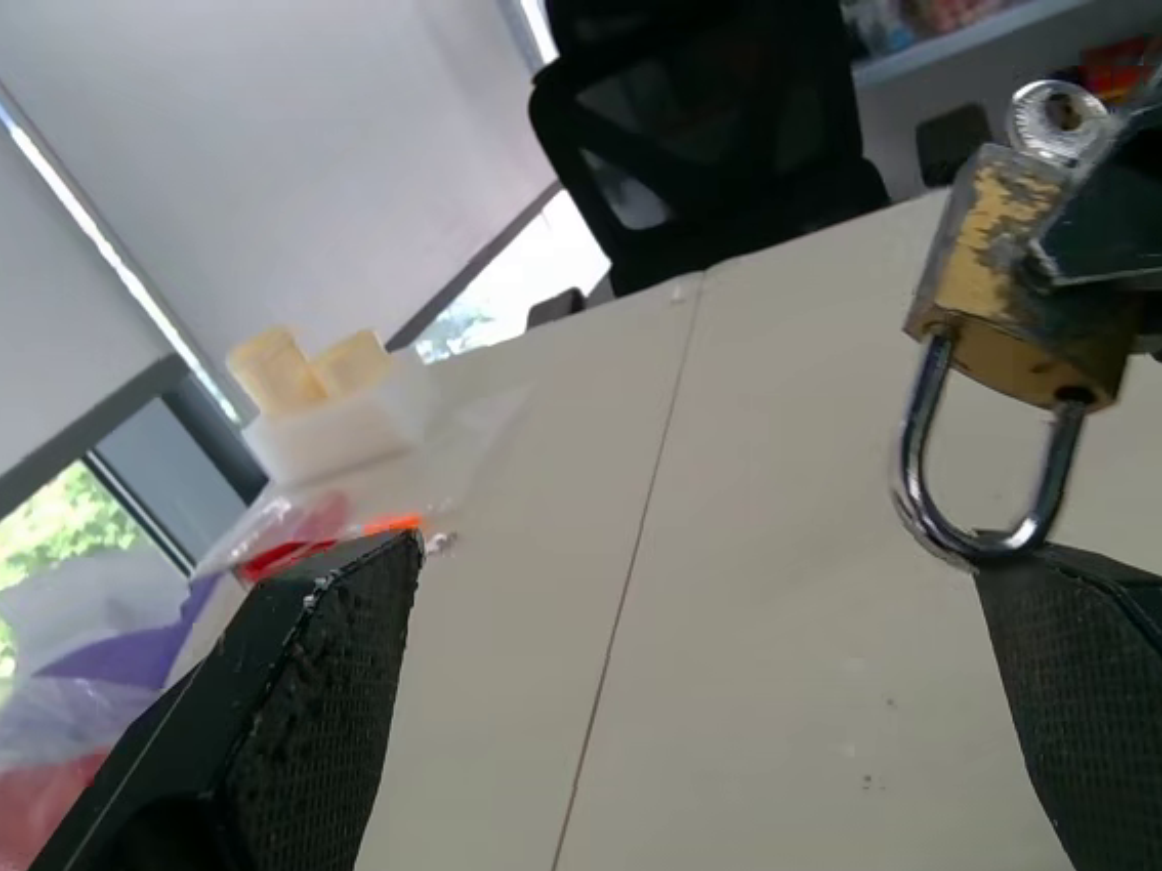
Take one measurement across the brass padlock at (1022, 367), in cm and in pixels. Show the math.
Real size: about 2.4 cm
Edge pixels: (906, 329), (1116, 399)
Size in the image = sqrt((1116 - 906)^2 + (399 - 329)^2) = 221 px
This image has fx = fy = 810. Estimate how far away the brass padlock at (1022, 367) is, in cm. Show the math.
Distance = focal length * real size / size in the image = 810 * 2.4 / 221 = 8.8 cm
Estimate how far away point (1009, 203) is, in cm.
8.9
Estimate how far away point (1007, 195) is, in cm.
8.9
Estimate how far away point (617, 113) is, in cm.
109.3
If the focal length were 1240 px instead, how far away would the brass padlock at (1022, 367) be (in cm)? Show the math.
Distance = focal length * real size / size in the image = 1240 * 2.4 / 221 = 13.5 cm
